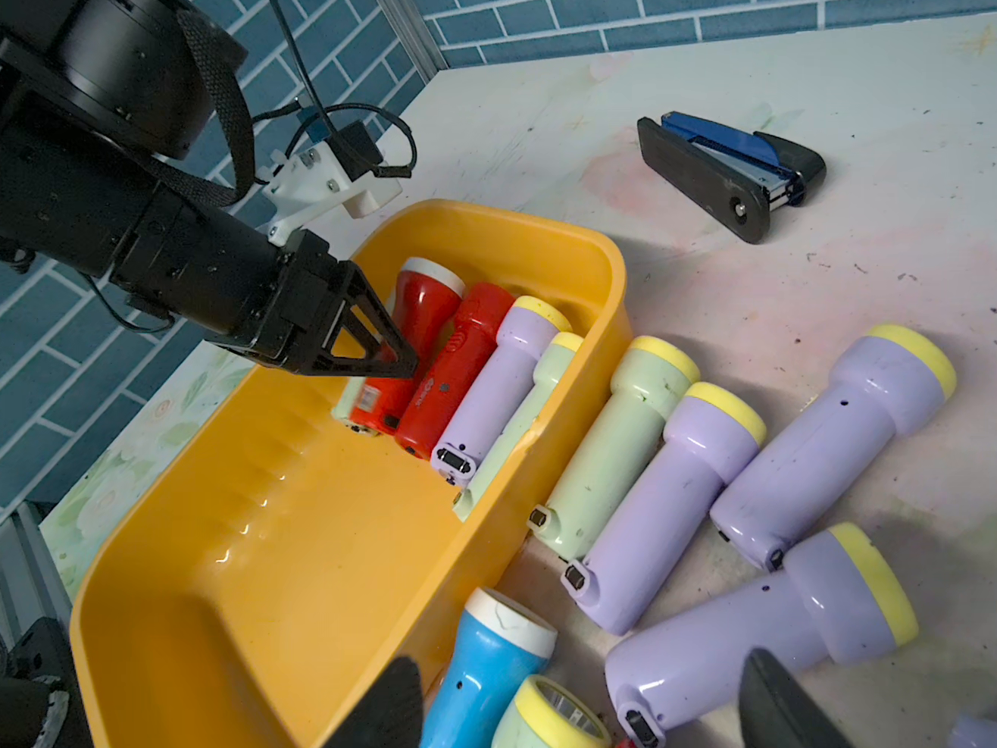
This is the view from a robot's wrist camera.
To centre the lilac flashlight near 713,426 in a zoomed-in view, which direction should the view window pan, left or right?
right
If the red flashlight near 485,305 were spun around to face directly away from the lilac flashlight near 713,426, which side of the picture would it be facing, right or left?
left
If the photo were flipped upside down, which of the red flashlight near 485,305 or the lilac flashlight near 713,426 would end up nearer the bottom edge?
the red flashlight
